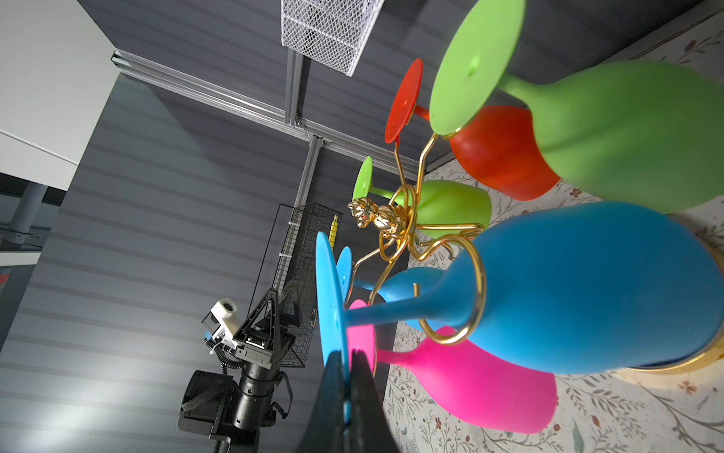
**Which is farther out, the surface at column 231, row 229 or the surface at column 233, row 418?**
the surface at column 231, row 229

**What distance separates the surface at column 121, row 76 from the camera? A rough figure will do. Say it as you would aloud.**
seventy centimetres

**What's the distance from my viewpoint to the surface at column 559, row 47? A rough figure will do. Say it as you would aloud.**
forty centimetres

**What's the z-distance of the surface at column 577, row 93 from the camera? A rough figure will do. Say it as you would aloud.**
seventeen centimetres

**What depth would a depth sensor at the camera report for the surface at column 205, row 305? A rough figure will do. Say it as you would aloud.**
sixty-nine centimetres

